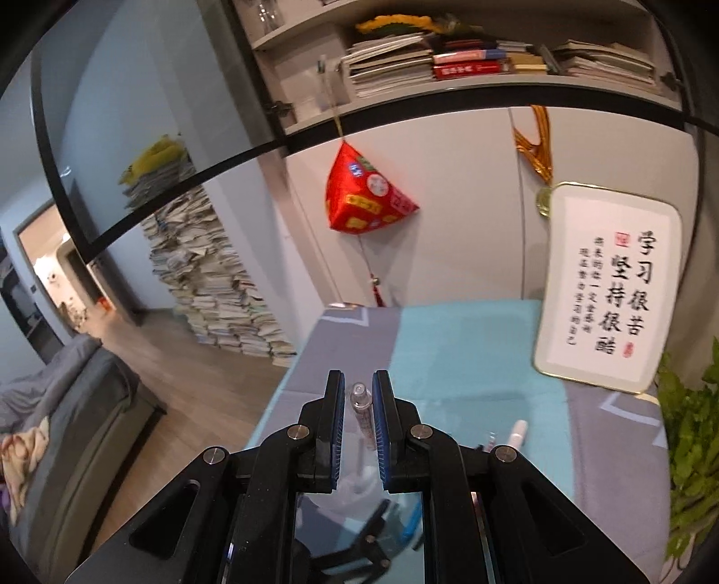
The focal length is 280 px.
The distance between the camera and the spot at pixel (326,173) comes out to 22.8 in.
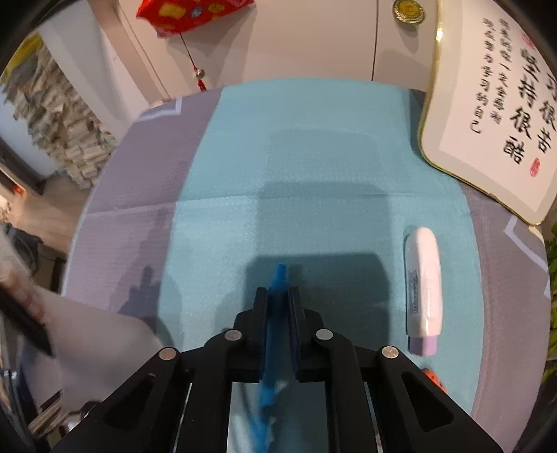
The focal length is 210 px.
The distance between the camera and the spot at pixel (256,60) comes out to 13.7 in.
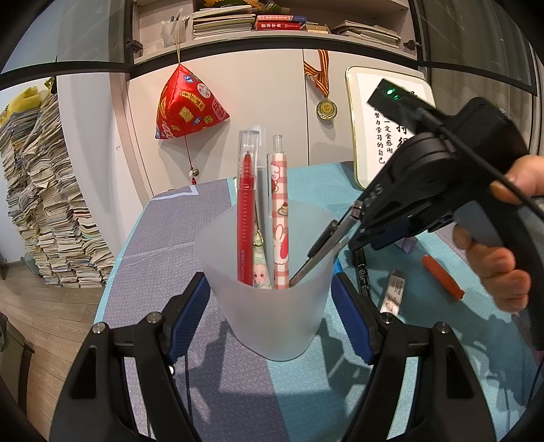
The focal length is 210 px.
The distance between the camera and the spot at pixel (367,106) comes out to 11.7 in.
